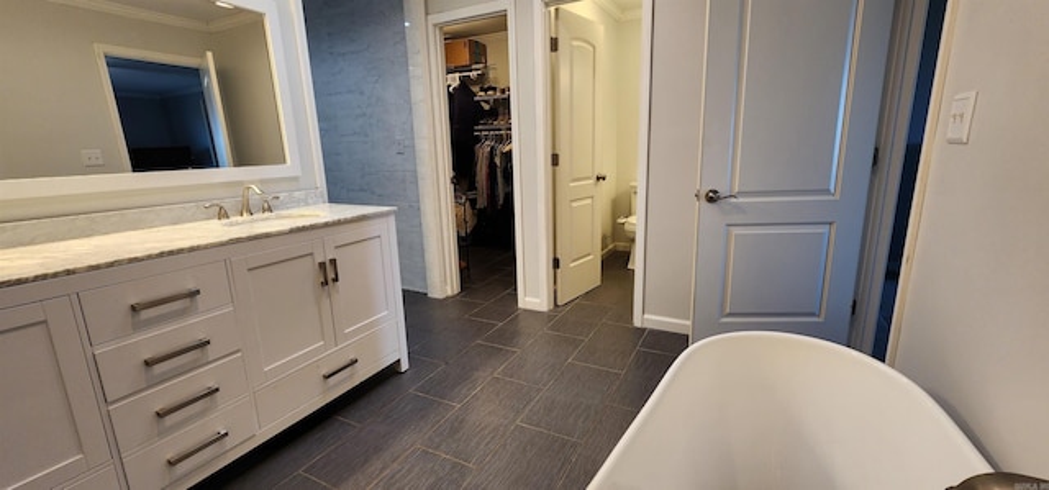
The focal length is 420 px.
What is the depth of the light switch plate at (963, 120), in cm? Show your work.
Edges: (965, 92), (955, 144)
Actual size ≈ 13.2 cm
Apparent size = √((965 - 955)² + (144 - 92)²) = 53 px
Depth = focal length · actual size / apparent size = 420 · 13.2 / 53 = 104.6 cm
